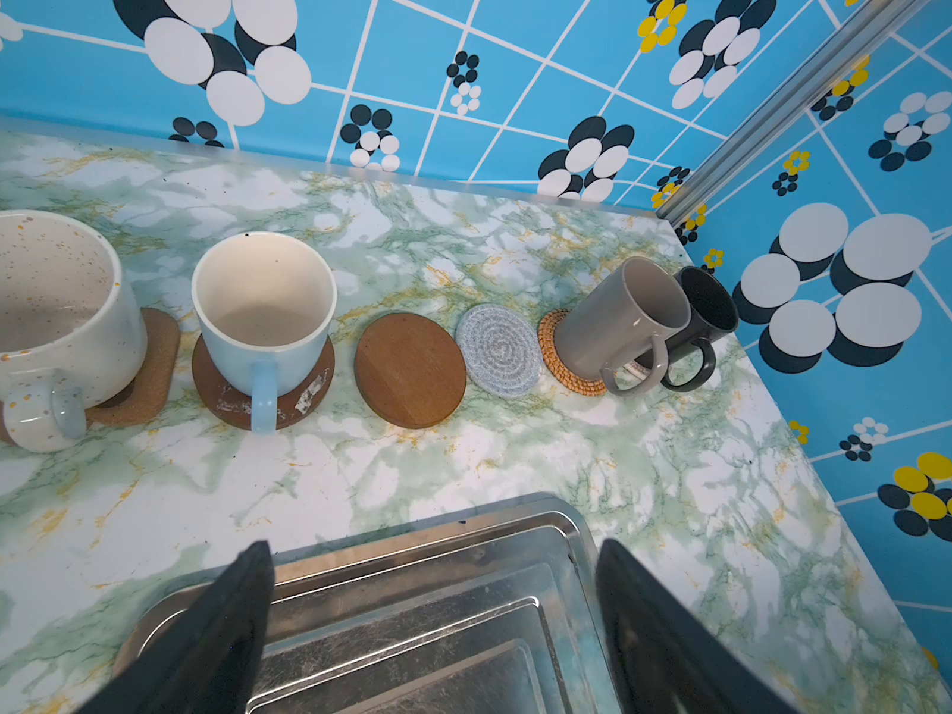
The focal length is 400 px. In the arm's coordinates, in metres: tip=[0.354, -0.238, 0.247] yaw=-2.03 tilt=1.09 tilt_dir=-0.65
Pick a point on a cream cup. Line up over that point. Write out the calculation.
Cream cup: pixel (10, 310)
Going straight down, the gripper lands at: (309, 600)
Gap right in the image ≈ -0.219 m
Gap up in the image ≈ 0.148 m
Image right, in the arm's axes = (cos(yaw), sin(yaw)) = (cos(-2.03), sin(-2.03)) = (-0.443, -0.896)
Image up, in the arm's axes = (-sin(yaw), cos(yaw)) = (0.896, -0.443)
Move = gap right × image right + gap up × image up = -0.219 × (-0.443, -0.896) + 0.148 × (0.896, -0.443) = (0.230, 0.131) m
Target = tip + move = (0.354, -0.238) + (0.230, 0.131) = (0.584, -0.107) m
Distance to move = √(0.230² + 0.131²) = 0.265 m
Lined up before moving (within 0.02 m)? 0.265 ≥ 0.02, so no
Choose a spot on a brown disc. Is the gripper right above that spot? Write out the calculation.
Brown disc: pixel (219, 396)
Going straight down, the gripper lands at: (309, 600)
Gap right in the image ≈ -0.089 m
Gap up in the image ≈ 0.123 m
Image right, in the arm's axes = (cos(yaw), sin(yaw)) = (cos(-2.03), sin(-2.03)) = (-0.443, -0.896)
Image up, in the arm's axes = (-sin(yaw), cos(yaw)) = (0.896, -0.443)
Move = gap right × image right + gap up × image up = -0.089 × (-0.443, -0.896) + 0.123 × (0.896, -0.443) = (0.150, 0.025) m
Target = tip + move = (0.354, -0.238) + (0.150, 0.025) = (0.504, -0.213) m
Distance to move = √(0.150² + 0.025²) = 0.152 m
Lined up (within 0.02 m)? 0.152 ≥ 0.02, so no
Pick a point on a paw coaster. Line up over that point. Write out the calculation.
Paw coaster: pixel (153, 365)
Going straight down, the gripper lands at: (309, 600)
Gap right in the image ≈ -0.140 m
Gap up in the image ≈ 0.141 m
Image right, in the arm's axes = (cos(yaw), sin(yaw)) = (cos(-2.03), sin(-2.03)) = (-0.443, -0.896)
Image up, in the arm's axes = (-sin(yaw), cos(yaw)) = (0.896, -0.443)
Move = gap right × image right + gap up × image up = -0.140 × (-0.443, -0.896) + 0.141 × (0.896, -0.443) = (0.188, 0.063) m
Target = tip + move = (0.354, -0.238) + (0.188, 0.063) = (0.542, -0.175) m
Distance to move = √(0.188² + 0.063²) = 0.198 m
Lined up before moving (within 0.02 m)? 0.198 ≥ 0.02, so no
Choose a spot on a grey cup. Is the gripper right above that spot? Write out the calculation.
Grey cup: pixel (615, 322)
Going straight down, the gripper lands at: (309, 600)
Gap right in the image ≈ 0.239 m
Gap up in the image ≈ 0.210 m
Image right, in the arm's axes = (cos(yaw), sin(yaw)) = (cos(-2.03), sin(-2.03)) = (-0.443, -0.896)
Image up, in the arm's axes = (-sin(yaw), cos(yaw)) = (0.896, -0.443)
Move = gap right × image right + gap up × image up = 0.239 × (-0.443, -0.896) + 0.210 × (0.896, -0.443) = (0.082, -0.307) m
Target = tip + move = (0.354, -0.238) + (0.082, -0.307) = (0.436, -0.545) m
Distance to move = √(0.082² + (-0.307)²) = 0.318 m
Lined up (within 0.02 m)? 0.318 ≥ 0.02, so no
